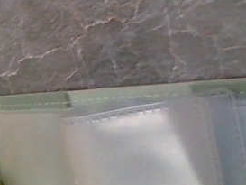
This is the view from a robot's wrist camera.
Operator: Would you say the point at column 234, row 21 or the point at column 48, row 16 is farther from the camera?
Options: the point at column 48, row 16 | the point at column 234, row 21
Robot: the point at column 48, row 16
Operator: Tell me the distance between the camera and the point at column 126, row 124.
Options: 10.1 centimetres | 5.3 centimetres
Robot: 10.1 centimetres
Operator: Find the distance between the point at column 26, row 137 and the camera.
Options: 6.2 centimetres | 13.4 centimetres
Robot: 13.4 centimetres
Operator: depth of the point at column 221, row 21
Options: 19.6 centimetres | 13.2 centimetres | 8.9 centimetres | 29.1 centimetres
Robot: 8.9 centimetres
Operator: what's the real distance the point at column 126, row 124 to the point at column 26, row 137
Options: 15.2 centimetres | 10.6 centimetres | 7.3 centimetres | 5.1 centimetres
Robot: 5.1 centimetres
